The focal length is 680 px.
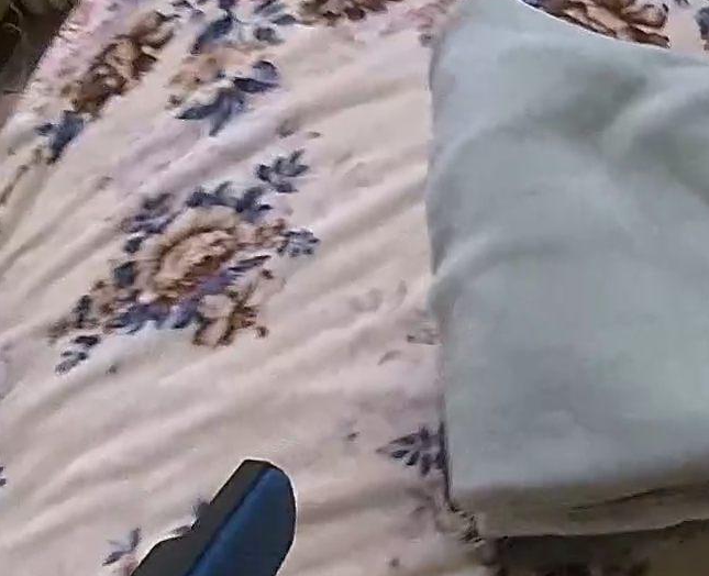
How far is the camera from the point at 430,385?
514 mm

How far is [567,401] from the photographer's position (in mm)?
251

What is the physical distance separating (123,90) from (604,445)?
73.2cm

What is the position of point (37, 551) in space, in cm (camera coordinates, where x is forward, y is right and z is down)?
(51.5, -29.7, 22.3)

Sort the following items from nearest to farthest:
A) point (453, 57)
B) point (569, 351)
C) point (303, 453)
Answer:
point (569, 351) → point (453, 57) → point (303, 453)

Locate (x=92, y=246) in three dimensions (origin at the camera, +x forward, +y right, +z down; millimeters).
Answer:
(664, -278, -39)

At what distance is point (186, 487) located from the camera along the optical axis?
1.694ft

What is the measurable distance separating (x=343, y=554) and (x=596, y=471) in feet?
0.924

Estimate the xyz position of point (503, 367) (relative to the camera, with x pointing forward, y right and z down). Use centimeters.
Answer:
(26.7, 6.0, 3.3)

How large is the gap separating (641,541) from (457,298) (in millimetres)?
271

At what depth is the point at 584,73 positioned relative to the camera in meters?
0.331

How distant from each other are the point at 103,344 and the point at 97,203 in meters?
0.172

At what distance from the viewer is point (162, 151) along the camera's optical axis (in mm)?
705

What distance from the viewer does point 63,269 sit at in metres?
0.660

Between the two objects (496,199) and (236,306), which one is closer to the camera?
(496,199)

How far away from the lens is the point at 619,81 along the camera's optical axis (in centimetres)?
32.6

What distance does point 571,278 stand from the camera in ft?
0.911

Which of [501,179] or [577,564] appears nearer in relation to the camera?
[501,179]

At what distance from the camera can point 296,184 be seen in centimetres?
64.0

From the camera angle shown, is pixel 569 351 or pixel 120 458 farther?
pixel 120 458

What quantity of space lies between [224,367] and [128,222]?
0.685ft

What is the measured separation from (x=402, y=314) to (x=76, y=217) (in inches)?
15.44

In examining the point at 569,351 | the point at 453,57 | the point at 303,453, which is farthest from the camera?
the point at 303,453
